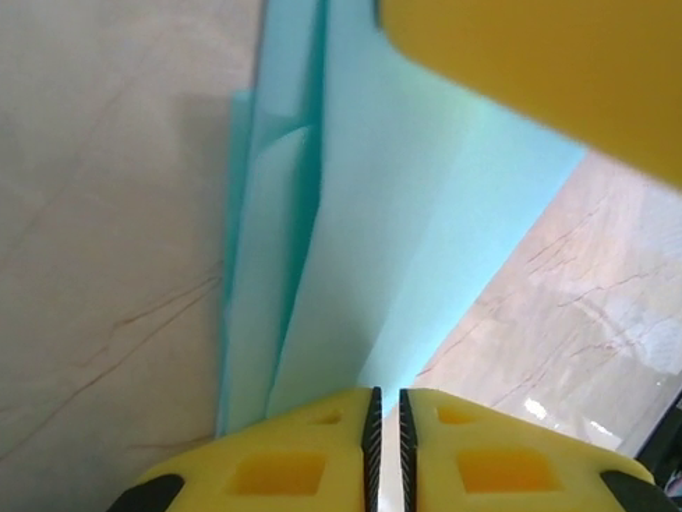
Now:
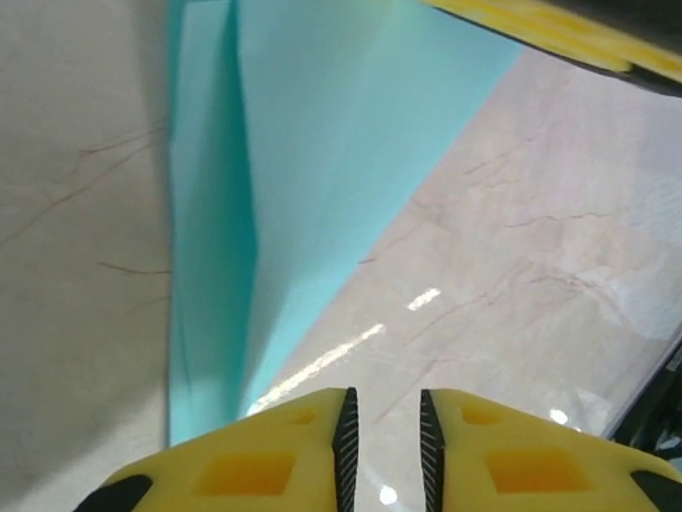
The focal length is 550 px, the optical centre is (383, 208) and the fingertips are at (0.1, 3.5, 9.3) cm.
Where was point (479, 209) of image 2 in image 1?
[535, 295]
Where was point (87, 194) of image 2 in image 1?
[118, 372]
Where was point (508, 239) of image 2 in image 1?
[559, 317]
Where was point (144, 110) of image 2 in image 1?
[195, 260]
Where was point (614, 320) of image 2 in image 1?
[639, 371]
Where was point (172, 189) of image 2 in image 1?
[224, 342]
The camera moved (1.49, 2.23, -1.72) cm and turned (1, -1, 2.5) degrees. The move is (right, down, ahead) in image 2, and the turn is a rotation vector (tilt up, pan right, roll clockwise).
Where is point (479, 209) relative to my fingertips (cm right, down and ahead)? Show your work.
In image 1: (535, 295)
Lens distortion: small
Corrected for the turn = (535, 295) rotated by (-1, 1, -2.5) degrees = (550, 298)
Parallax in y = 298 − 209 = 89 px
Pixels from centre = 298 − 208 = 90 px
Depth = (focal length × move down − pixels from centre × move ahead) / parallax = (550 × 2.23 − 90 × (-1.72)) / 89 = (1226.5 − (-154.8)) / 89 = 1381.3 / 89 = 15.5 cm
Right of the camera = (x − centre x) × depth / focal length = (479 − 383) × 15.5 / 550 = 2.7 cm
Down from the camera = (y − centre y) × depth / focal length = (209 − 208) × 15.5 / 550 = 0.0 cm
From the fingertips = (right, down, depth) − fingertips = (2.7, 0.0, 15.5) − (0.1, 3.5, 9.3) = (2.6, -3.5, 6.2) cm
Between the fingers? no
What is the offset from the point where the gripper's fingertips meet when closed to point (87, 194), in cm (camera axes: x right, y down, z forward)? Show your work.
In image 1: (118, 372)
Lens distortion: small
Corrected for the turn = (118, 372) rotated by (-1, 1, -2.5) degrees = (136, 392)
Parallax in y = 392 − 194 = 198 px
Pixels from centre = 392 − 208 = 184 px
Depth = (focal length × move down − pixels from centre × move ahead) / parallax = (550 × 2.23 − 184 × (-1.72)) / 198 = (1226.5 − (-316.48)) / 198 = 1542.98 / 198 = 7.8 cm
Right of the camera = (x − centre x) × depth / focal length = (87 − 383) × 7.8 / 550 = -4.2 cm
Down from the camera = (y − centre y) × depth / focal length = (194 − 208) × 7.8 / 550 = -0.2 cm
From the fingertips = (right, down, depth) − fingertips = (-4.2, -0.2, 7.8) − (0.1, 3.5, 9.3) = (-4.3, -3.7, -1.5) cm
Between the fingers? no
